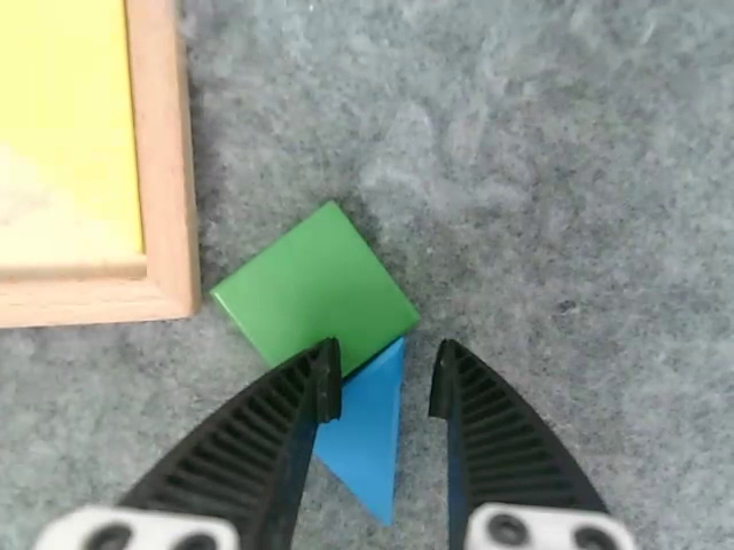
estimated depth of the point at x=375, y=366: 12.3 cm
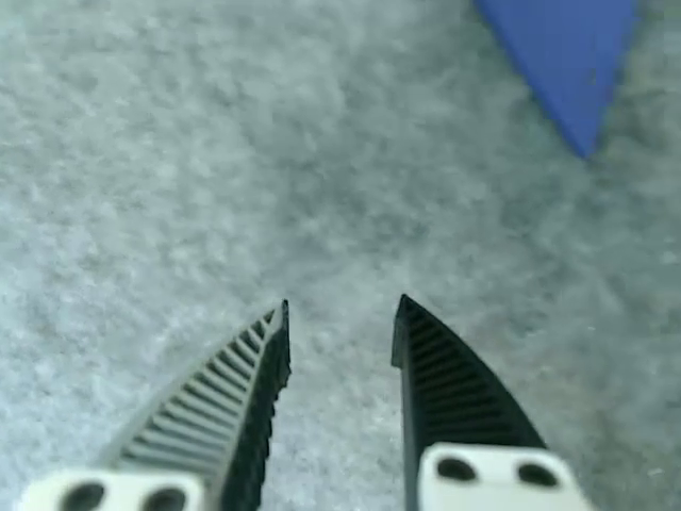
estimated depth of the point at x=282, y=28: 11.6 cm
